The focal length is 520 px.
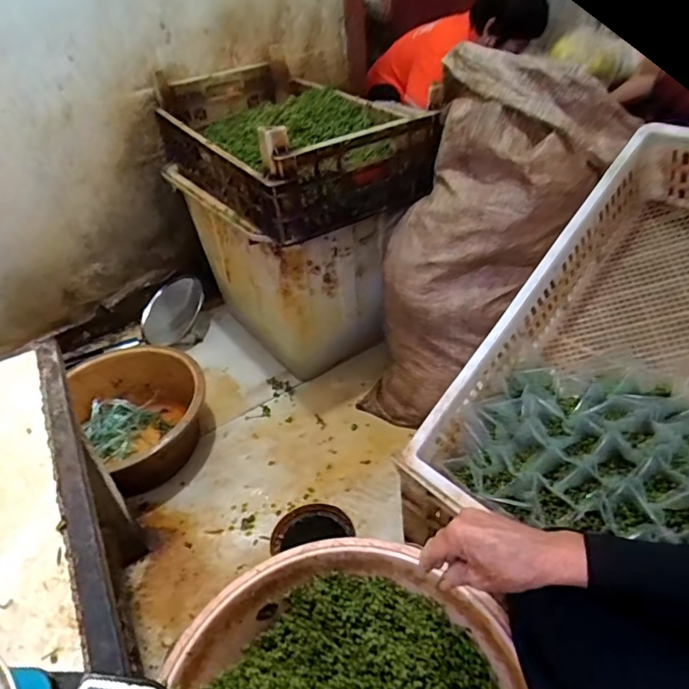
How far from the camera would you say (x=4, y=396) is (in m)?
0.666

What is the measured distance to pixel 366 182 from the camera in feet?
3.229

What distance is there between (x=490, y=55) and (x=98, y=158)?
932mm

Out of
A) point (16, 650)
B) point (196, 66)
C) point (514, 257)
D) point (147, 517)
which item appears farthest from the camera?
point (196, 66)

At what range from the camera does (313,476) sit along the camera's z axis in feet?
3.555

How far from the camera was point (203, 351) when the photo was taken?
57.02 inches

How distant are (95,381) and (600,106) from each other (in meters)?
1.144

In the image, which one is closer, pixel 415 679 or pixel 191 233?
pixel 415 679

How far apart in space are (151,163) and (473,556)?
1.303 metres

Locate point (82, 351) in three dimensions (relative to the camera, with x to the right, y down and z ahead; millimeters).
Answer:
(-725, 18, 1436)

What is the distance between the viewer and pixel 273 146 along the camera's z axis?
2.664 feet

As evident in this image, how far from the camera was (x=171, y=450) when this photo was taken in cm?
104.4

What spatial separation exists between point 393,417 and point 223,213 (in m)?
0.569

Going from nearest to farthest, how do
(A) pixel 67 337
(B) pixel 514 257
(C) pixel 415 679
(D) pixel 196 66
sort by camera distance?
(C) pixel 415 679, (B) pixel 514 257, (D) pixel 196 66, (A) pixel 67 337

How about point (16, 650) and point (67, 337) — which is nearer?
point (16, 650)

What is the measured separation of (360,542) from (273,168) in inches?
22.73

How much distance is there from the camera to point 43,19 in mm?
1084

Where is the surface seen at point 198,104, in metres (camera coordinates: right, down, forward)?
(-0.368, -0.605, 1.307)

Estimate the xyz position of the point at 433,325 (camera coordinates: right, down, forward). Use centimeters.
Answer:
(17.5, -3.8, 101.5)

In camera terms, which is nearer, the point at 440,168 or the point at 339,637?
the point at 339,637

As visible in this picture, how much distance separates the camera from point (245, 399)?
1.266m

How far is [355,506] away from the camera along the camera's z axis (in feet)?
3.363

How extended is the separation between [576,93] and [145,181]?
106.4 cm
